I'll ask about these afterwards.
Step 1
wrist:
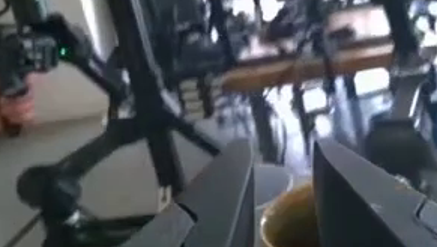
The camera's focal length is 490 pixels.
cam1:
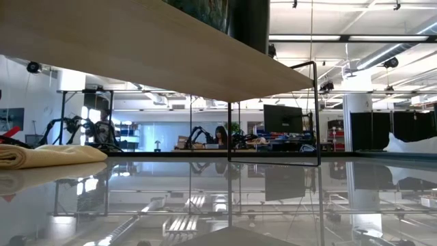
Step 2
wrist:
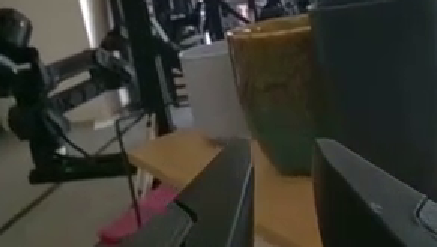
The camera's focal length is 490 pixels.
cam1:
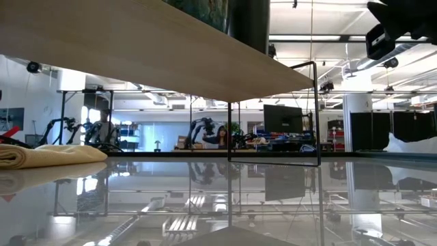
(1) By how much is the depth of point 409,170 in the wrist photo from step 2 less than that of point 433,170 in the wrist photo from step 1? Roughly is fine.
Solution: 0.4 metres
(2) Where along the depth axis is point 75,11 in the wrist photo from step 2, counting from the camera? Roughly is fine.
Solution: 4.6 metres
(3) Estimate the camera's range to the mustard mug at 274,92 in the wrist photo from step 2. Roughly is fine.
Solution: 0.3 metres
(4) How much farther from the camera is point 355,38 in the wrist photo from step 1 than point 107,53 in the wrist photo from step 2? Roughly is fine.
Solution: 0.7 metres
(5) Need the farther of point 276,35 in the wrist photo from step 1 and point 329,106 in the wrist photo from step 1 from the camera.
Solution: point 329,106 in the wrist photo from step 1
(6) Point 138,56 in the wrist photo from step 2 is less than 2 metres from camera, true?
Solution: yes
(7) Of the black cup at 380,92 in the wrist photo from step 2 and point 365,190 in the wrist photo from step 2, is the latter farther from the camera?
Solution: no
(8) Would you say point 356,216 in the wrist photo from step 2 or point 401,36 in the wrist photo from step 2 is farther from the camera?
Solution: point 401,36 in the wrist photo from step 2
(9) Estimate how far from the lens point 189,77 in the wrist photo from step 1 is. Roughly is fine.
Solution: 2.1 metres
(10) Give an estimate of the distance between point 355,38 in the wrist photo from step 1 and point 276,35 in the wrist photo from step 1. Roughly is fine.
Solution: 0.3 metres
